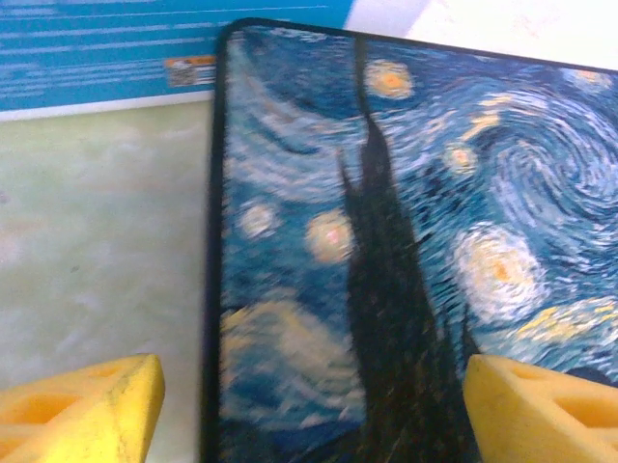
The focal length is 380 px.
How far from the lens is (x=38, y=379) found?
0.501ft

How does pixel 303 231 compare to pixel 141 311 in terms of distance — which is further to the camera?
pixel 141 311

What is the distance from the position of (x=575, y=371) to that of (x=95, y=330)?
0.180 m

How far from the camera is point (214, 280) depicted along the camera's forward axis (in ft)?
0.329

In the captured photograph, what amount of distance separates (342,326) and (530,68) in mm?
130

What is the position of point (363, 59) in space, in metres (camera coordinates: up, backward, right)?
(0.062, -0.135, 0.020)

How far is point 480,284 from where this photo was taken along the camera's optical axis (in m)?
0.115

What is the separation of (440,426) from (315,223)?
6.4 cm

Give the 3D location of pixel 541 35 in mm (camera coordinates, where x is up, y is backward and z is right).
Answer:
(153, -293, 181)

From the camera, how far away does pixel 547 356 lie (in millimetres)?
112

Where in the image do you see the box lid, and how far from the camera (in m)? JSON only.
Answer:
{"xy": [435, 193], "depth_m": 0.123}

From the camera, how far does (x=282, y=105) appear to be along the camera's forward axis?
0.401 ft

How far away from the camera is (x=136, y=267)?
0.175 metres

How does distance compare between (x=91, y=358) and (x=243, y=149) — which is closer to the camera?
(x=243, y=149)

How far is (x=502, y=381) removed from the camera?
0.252ft

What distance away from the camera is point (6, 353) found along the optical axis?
15.3 cm

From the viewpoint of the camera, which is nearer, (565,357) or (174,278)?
(565,357)

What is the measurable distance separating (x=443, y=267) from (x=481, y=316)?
0.70 inches
